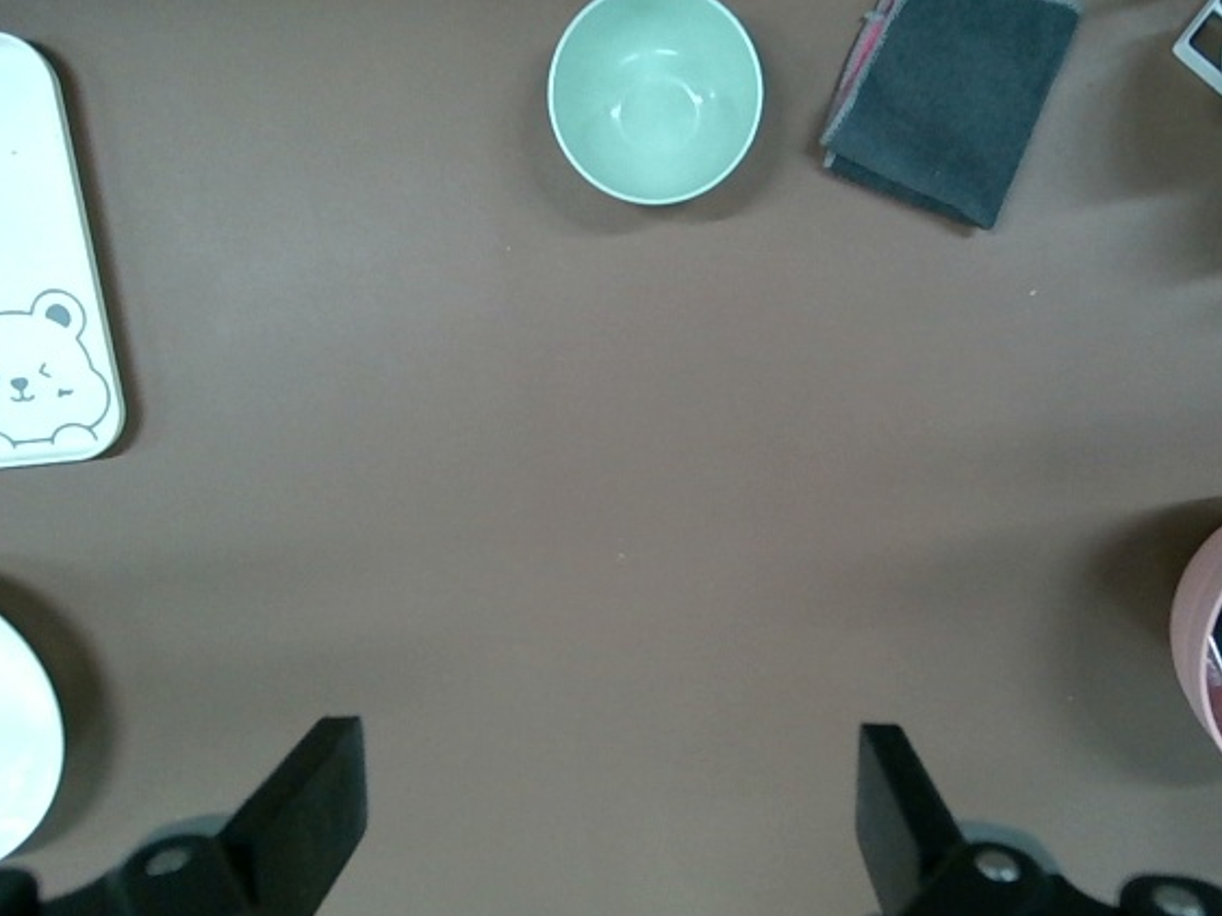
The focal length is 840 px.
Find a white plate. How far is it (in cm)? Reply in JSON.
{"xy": [48, 400], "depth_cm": 54.9}
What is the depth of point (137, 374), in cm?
55.2
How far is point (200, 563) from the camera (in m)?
0.570
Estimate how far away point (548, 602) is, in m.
0.570
